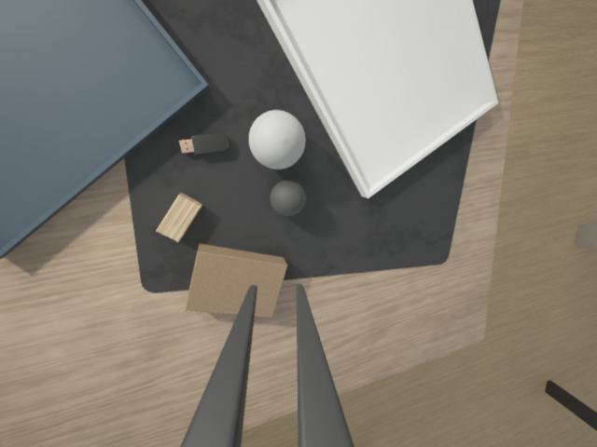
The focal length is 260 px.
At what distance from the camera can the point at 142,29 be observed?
235 mm

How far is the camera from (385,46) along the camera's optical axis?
298mm

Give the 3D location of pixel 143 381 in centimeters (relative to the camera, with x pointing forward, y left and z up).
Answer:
(32.9, 19.3, -19.7)

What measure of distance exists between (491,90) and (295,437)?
6.422 feet

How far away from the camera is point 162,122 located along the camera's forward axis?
248mm

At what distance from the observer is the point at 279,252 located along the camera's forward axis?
333 mm

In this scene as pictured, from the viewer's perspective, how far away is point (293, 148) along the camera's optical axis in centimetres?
24.9

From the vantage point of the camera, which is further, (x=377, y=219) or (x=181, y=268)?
(x=377, y=219)

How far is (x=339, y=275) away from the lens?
36.7 cm

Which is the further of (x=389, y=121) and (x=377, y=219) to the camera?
(x=377, y=219)

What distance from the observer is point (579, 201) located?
1.752 meters

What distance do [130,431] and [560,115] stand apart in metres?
2.249

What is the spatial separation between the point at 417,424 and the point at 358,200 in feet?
7.526

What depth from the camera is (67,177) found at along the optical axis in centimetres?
24.9

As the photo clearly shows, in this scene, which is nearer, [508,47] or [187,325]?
[187,325]

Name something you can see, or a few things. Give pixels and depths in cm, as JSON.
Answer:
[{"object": "tray", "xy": [386, 75], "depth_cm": 30.7}, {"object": "box", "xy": [232, 280], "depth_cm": 29.8}, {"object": "block", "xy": [179, 217], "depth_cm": 27.4}, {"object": "plug", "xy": [205, 143], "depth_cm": 26.8}, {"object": "ball", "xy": [277, 140], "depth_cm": 24.1}]

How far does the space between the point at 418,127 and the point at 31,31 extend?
39.1 centimetres

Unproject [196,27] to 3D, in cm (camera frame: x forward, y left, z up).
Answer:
(24.8, 9.6, 18.4)
